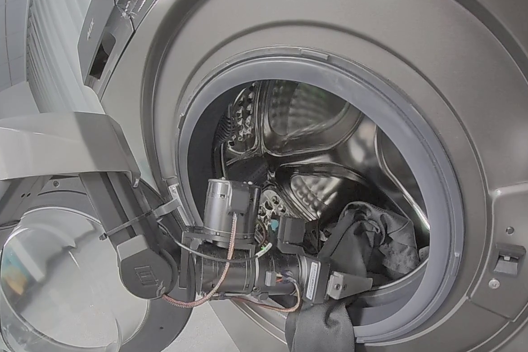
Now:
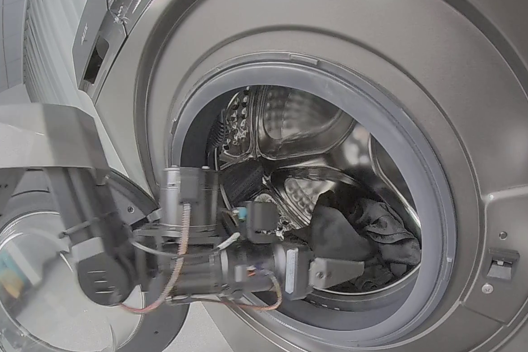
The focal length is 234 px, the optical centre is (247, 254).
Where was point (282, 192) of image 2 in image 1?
[286, 189]
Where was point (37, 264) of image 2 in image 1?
[41, 261]
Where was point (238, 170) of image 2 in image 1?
[243, 167]
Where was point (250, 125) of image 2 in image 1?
[255, 122]
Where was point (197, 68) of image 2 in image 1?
[205, 63]
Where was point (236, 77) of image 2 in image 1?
[245, 71]
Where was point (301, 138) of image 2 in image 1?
[306, 135]
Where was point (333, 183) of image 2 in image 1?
[338, 180]
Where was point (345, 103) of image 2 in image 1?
[355, 98]
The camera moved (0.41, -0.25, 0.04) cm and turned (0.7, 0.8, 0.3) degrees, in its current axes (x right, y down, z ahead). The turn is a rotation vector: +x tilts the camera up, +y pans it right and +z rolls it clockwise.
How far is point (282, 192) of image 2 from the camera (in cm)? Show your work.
In image 1: (286, 189)
Lens distortion: small
Without the rotation = (286, 189) rotated by (-0.7, -0.8, -0.3) degrees = (282, 192)
Disparity in x = 282 − 282 = 0 px, too small to triangulate
Depth by eye ≈ 56.8 cm
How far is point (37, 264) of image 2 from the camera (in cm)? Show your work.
In image 1: (41, 261)
Lens distortion: too large to triangulate
Depth by eye ≈ 31.1 cm
